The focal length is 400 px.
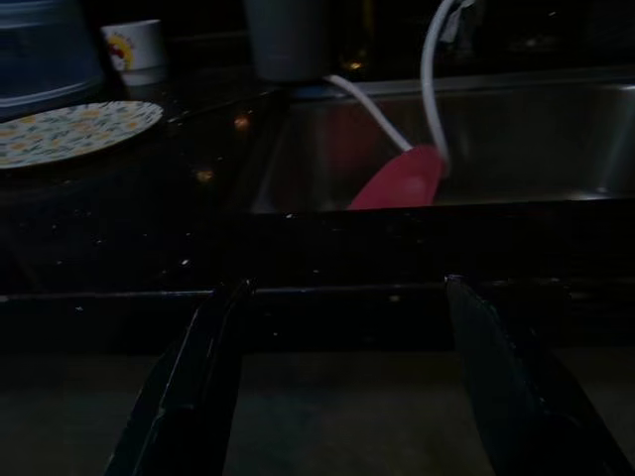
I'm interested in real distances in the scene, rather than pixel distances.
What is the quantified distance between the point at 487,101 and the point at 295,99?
0.912 feet

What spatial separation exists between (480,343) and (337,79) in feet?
1.793

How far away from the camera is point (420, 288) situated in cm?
17.4

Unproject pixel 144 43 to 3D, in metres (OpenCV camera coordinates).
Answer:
(-0.253, -0.280, 0.598)

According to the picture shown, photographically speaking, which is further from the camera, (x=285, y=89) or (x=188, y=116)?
(x=285, y=89)

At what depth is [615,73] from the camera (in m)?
0.553

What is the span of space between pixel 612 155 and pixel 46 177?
2.290 ft

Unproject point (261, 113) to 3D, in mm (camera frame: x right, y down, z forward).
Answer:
(-60, -133, 456)

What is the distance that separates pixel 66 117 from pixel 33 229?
28.1cm

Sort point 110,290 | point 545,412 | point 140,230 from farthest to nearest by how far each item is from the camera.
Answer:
point 140,230 > point 110,290 > point 545,412

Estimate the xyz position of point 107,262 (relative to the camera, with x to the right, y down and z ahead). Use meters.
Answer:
(-0.108, 0.016, 0.209)

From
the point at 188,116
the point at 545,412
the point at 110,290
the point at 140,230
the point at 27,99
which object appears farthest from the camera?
the point at 27,99

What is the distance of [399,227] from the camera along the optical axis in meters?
0.213

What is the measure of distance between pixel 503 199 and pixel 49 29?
70.3 cm

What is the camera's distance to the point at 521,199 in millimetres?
639

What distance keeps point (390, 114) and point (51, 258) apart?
0.492m

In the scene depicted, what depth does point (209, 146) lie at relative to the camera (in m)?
0.366

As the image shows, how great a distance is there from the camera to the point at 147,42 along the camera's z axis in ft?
1.968

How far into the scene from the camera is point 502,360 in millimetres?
78

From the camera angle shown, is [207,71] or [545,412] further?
[207,71]

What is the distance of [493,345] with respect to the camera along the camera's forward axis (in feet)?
0.265

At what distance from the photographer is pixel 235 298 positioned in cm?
9.2
